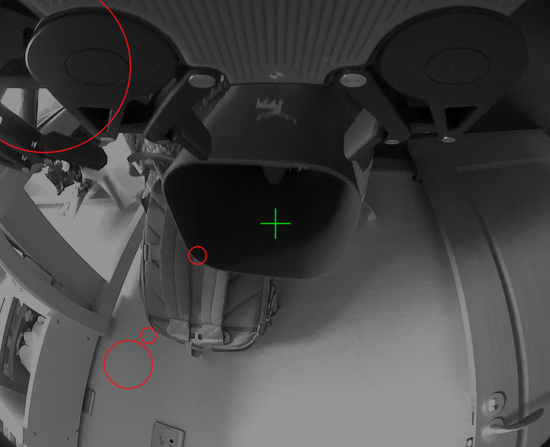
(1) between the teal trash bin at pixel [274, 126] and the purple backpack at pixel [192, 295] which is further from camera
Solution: the purple backpack
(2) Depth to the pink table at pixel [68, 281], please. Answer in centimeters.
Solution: 45.9 centimetres
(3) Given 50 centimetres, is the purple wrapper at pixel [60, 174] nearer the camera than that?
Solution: no
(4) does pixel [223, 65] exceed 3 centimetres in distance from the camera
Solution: yes
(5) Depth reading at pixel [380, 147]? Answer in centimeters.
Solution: 89.9 centimetres
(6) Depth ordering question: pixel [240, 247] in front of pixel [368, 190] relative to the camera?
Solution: yes
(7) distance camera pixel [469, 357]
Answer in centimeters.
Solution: 37.1 centimetres
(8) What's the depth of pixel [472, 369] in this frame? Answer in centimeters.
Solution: 34.7 centimetres
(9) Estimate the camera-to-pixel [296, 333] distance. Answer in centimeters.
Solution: 55.7 centimetres
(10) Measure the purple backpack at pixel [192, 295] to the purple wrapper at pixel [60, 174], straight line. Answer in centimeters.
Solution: 76.0 centimetres
